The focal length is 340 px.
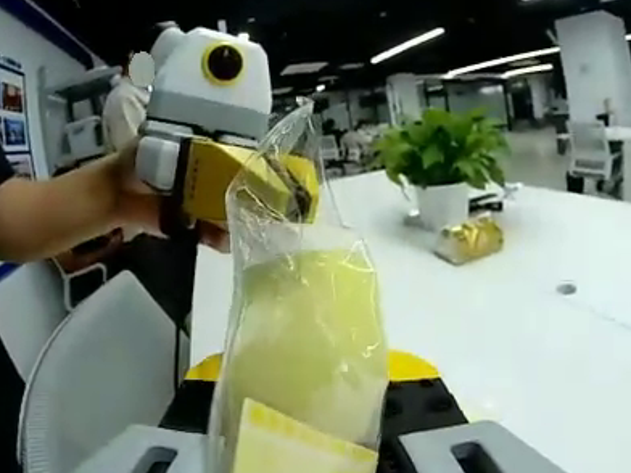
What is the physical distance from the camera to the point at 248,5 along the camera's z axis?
3223 mm

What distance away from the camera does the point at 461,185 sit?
775 mm

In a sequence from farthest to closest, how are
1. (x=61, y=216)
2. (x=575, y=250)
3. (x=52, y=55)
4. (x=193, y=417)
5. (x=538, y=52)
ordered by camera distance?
(x=538, y=52) → (x=52, y=55) → (x=575, y=250) → (x=61, y=216) → (x=193, y=417)

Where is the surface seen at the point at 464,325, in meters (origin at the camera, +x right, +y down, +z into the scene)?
(0.221, 0.138, 0.465)

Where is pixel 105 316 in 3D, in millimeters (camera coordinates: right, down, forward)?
(-287, 117, 397)

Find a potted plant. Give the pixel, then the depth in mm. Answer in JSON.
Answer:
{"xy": [443, 169], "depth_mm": 770}

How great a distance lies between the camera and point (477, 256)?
2.150 ft

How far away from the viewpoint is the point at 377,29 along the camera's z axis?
429.5 centimetres

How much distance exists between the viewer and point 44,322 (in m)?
1.61

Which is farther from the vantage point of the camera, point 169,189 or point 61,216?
point 61,216

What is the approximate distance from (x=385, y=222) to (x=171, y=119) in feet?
3.03

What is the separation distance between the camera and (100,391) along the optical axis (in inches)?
11.43

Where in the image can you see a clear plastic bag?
(296, 349)

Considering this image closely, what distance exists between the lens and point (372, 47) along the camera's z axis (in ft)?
15.67

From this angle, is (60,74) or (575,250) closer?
(575,250)

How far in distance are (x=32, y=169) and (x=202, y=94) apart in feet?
8.03

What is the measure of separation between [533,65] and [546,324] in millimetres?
5553

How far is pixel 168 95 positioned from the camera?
17.1 centimetres

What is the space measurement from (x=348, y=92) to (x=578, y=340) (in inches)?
203.08
